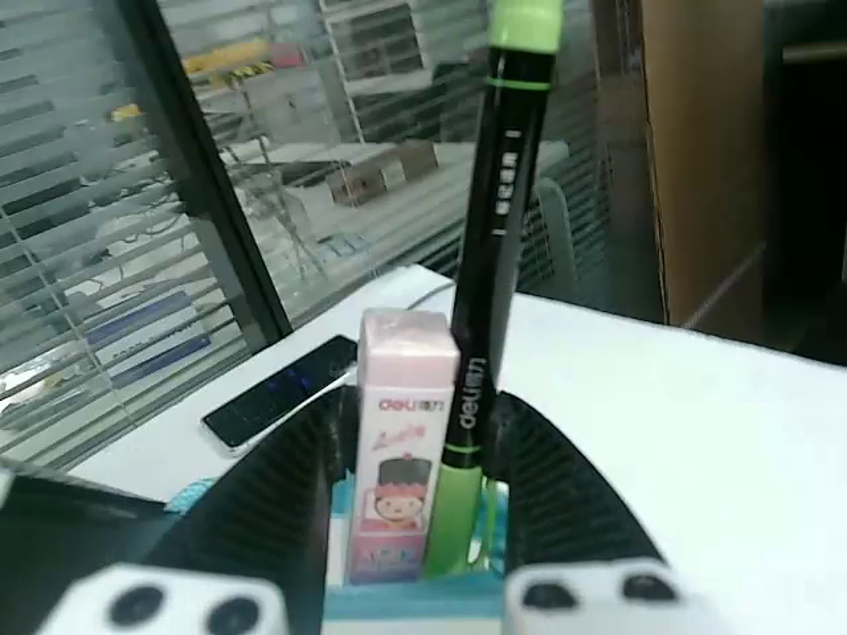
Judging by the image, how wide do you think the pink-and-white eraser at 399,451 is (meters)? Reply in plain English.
Width-wise, the pink-and-white eraser at 399,451 comes in at 0.019 meters.
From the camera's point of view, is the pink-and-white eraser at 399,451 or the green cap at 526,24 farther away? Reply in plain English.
Depth comparison of the green cap at 526,24 and the pink-and-white eraser at 399,451: the farther is the pink-and-white eraser.
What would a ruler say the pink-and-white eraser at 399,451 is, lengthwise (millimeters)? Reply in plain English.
The longest measurement of the pink-and-white eraser at 399,451 is around 65 millimeters.
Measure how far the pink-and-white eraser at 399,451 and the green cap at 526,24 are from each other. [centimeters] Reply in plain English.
From the pink-and-white eraser at 399,451 to the green cap at 526,24 it is 8.7 centimeters.
